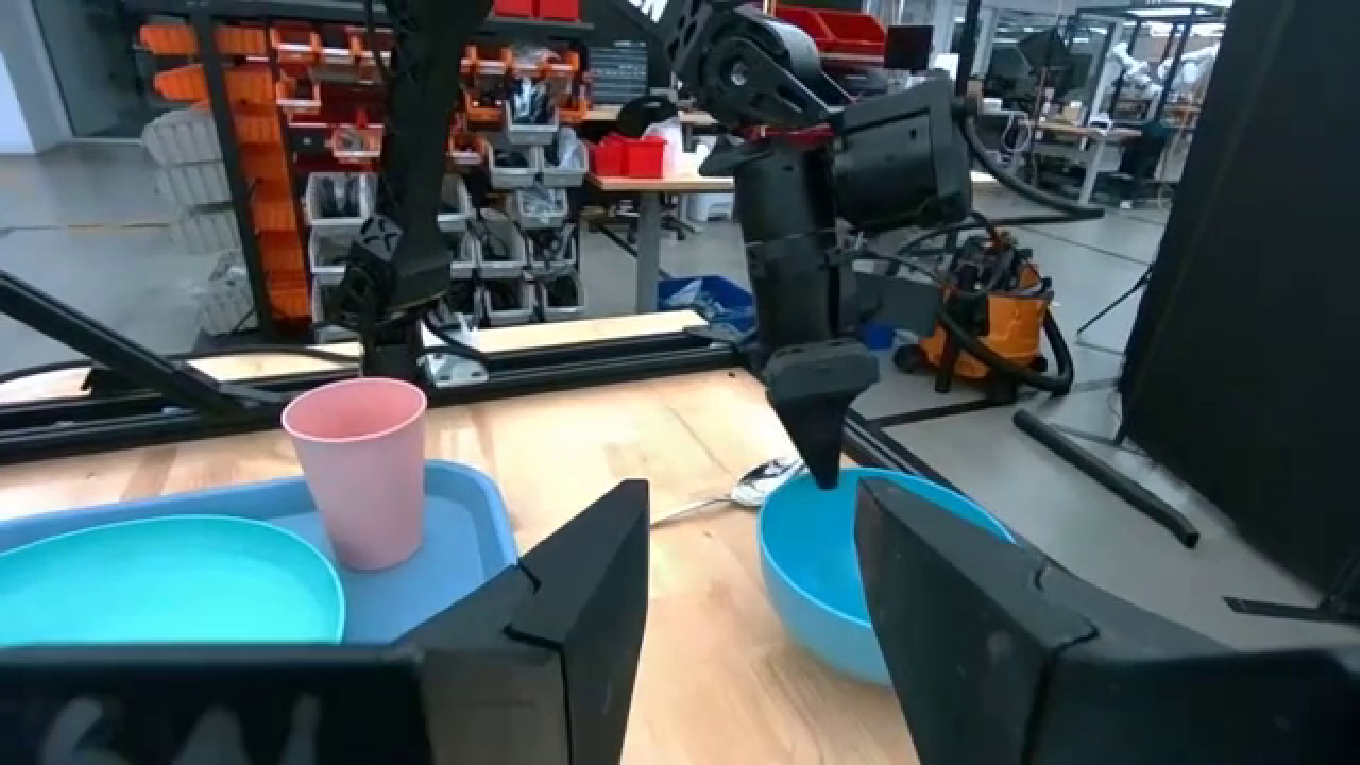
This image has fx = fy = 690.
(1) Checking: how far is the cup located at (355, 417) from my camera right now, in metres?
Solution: Approximately 0.452 metres
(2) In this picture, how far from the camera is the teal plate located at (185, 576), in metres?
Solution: Approximately 0.411 metres
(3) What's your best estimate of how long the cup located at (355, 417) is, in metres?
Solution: Approximately 0.122 metres
